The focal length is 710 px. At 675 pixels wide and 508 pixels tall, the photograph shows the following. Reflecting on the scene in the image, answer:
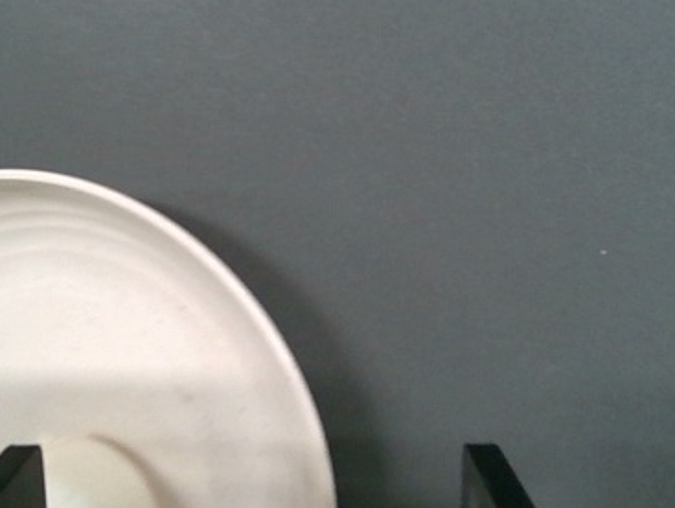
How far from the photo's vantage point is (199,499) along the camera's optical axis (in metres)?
0.228

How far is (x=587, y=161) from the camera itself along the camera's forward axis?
207 mm

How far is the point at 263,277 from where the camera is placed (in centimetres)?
22.7

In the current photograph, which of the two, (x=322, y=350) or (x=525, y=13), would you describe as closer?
(x=525, y=13)

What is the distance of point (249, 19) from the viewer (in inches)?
8.53

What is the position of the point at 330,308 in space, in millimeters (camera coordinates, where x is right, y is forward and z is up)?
(-3, 225, -17)

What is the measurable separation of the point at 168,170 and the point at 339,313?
7.2 cm

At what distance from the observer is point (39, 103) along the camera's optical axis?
23.1cm

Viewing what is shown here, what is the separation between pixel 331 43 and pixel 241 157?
45 millimetres

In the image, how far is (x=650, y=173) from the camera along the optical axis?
0.673ft

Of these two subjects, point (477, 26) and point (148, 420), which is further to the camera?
point (148, 420)

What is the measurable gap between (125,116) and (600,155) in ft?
0.480

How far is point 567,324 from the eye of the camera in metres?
0.214

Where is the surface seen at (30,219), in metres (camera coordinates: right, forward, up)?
(-0.101, 0.227, 0.011)

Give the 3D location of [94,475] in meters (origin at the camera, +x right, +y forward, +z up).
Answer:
(-0.074, 0.214, -0.067)

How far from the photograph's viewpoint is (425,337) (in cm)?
22.1

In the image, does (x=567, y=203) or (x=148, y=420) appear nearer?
(x=567, y=203)

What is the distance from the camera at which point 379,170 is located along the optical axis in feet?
0.711

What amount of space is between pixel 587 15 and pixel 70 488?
0.656 ft

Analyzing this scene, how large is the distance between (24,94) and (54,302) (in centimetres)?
7.1

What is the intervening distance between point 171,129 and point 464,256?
0.329ft
